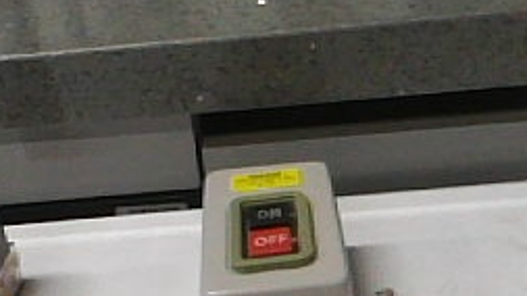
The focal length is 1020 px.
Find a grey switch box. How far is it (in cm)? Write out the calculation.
Location: (273, 247)
Edge pixels: (200, 280), (349, 271)
Size in the image = sqrt((349 - 200)^2 + (280 - 271)^2) = 149 px
Actual size: about 5.7 cm
Distance from the camera = focal length * actual size / size in the image = 1020 * 5.7 / 149 = 39.0 cm
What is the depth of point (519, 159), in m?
0.531
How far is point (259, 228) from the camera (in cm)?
41.2
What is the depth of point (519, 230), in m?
0.488
